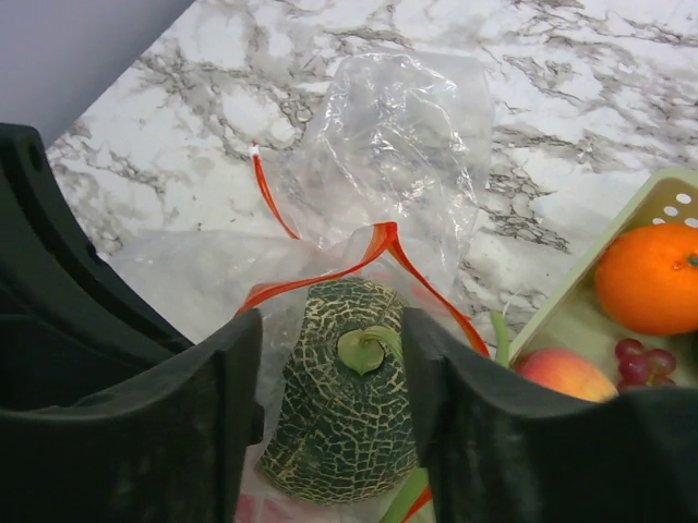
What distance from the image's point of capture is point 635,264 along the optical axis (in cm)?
26.7

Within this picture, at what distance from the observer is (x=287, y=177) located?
42.6cm

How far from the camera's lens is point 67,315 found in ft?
0.344

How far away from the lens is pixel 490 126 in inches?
15.90

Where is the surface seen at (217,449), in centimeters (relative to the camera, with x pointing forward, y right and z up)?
(9.7, -3.0, -4.2)

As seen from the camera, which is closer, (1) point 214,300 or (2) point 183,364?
(2) point 183,364

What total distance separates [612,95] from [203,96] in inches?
16.67

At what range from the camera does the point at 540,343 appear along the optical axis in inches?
12.58

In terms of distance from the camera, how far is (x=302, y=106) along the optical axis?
456 millimetres

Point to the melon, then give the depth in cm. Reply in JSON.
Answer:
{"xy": [344, 418], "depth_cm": 17.6}

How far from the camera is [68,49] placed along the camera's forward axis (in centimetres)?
50.3

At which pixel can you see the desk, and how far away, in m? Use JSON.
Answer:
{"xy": [611, 98], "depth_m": 0.391}

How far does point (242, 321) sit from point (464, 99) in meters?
0.372

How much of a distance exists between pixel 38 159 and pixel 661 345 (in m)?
0.369

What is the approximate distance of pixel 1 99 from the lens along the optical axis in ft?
1.572

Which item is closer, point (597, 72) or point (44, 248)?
point (44, 248)

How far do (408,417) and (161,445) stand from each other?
0.130m

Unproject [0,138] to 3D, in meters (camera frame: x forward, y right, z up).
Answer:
(0.106, -0.087, 0.031)

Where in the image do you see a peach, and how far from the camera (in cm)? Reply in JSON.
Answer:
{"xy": [562, 376], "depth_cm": 24.9}

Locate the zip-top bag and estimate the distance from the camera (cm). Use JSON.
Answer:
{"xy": [393, 143], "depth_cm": 41.7}
